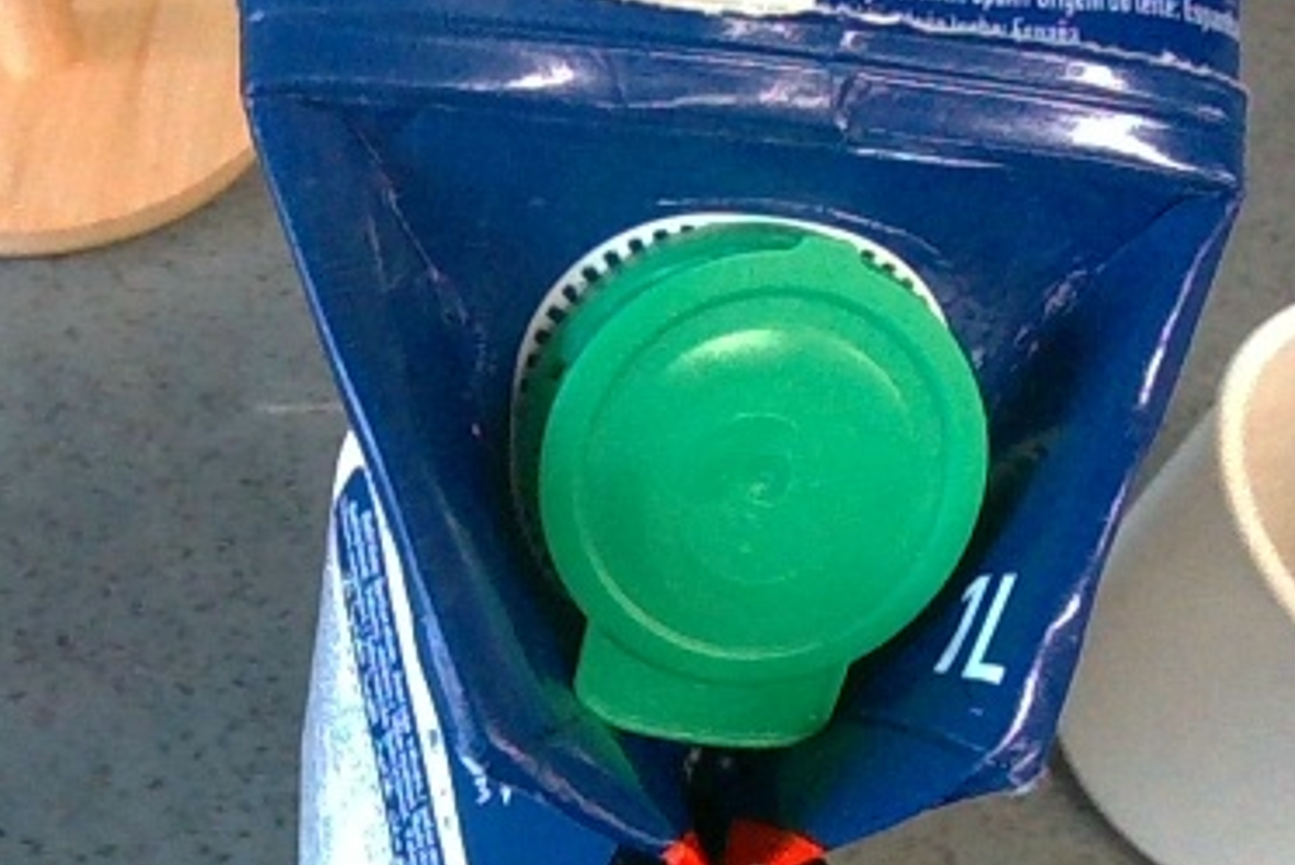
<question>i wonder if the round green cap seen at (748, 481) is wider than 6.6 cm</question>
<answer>no</answer>
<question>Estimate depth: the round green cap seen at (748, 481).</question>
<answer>8.8 cm</answer>
